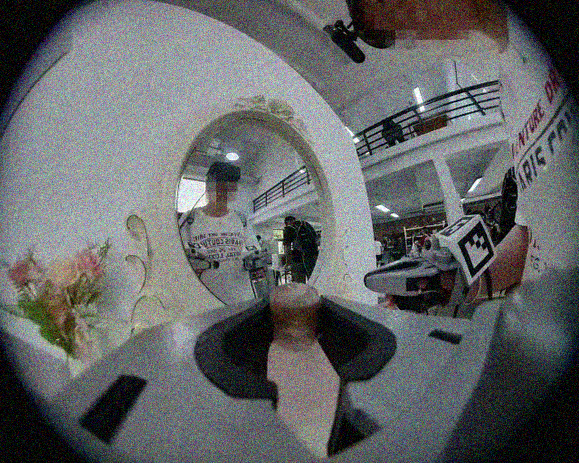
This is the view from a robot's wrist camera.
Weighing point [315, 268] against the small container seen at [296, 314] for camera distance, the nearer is the small container seen at [296, 314].
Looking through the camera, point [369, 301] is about 68.2 cm away.
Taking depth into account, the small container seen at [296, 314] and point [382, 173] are 313.7 cm apart.
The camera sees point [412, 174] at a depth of 229.8 cm.
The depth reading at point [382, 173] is 232.7 cm.
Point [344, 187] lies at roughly 61.2 cm from the camera.
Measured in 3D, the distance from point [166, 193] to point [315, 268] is 44.7 cm.
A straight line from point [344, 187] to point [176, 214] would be 64.0 cm long.
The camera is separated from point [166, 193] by 18.2 cm.
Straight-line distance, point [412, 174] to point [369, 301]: 319.1 cm.
